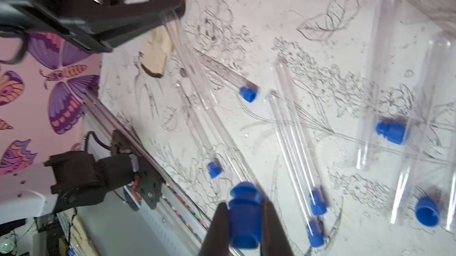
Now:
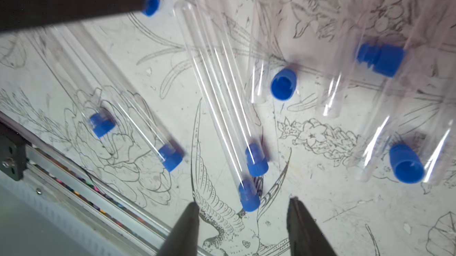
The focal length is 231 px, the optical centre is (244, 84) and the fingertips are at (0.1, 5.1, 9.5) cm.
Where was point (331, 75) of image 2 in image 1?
[364, 142]
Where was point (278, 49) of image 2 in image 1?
[328, 124]
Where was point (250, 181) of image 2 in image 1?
[315, 224]
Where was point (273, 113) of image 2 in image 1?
[327, 168]
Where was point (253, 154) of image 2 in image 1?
[314, 199]
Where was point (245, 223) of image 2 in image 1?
out of view
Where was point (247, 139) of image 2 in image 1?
[310, 187]
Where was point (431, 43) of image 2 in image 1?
[428, 122]
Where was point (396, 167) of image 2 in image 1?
[416, 212]
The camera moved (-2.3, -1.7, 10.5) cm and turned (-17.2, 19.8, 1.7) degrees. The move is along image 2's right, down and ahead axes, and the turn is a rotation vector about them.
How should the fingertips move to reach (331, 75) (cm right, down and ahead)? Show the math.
Match in image 1: (364, 142)
Lens distortion: small
With the camera's turn undone = (364, 142) rotated by (17.2, -19.8, -1.7) degrees = (273, 67)
Parallax in x = 273 − 331 = -58 px
Pixels from centre = 273 − 244 = 29 px
Depth = (focal length × move right − pixels from centre × move ahead) ÷ parallax = (231 × (-2.3) − 29 × 10.5) ÷ (-58) = (-531.3 − 304.5) ÷ (-58) = -835.8 ÷ (-58) = 14.4 cm
Right of the camera = (x − centre x) × depth ÷ focal length = (331 − 244) × 14.4 ÷ 231 = 5.4 cm
Down from the camera = (y − centre y) × depth ÷ focal length = (75 − 84) × 14.4 ÷ 231 = -0.6 cm
Offset = (right, down, depth) − fingertips = (5.4, -0.6, 14.4) − (0.1, 5.1, 9.5) = (5.3, -5.7, 4.9) cm
Between the fingers? no
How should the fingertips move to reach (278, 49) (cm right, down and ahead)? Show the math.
Match in image 1: (328, 124)
Lens distortion: small
With the camera's turn undone = (328, 124) rotated by (17.2, -19.8, -1.7) degrees = (244, 52)
Parallax in x = 244 − 278 = -34 px
Pixels from centre = 244 − 244 = 0 px
Depth = (focal length × move right − pixels from centre × move ahead) ÷ parallax = (231 × (-2.3) − 0 × 10.5) ÷ (-34) = (-531.3 − 0) ÷ (-34) = -531.3 ÷ (-34) = 15.6 cm
Right of the camera ≈ 2.3 cm
Down from the camera ≈ -2.2 cm
Offset = (right, down, depth) − fingertips = (2.3, -2.2, 15.6) − (0.1, 5.1, 9.5) = (2.2, -7.3, 6.1) cm
Between the fingers? no
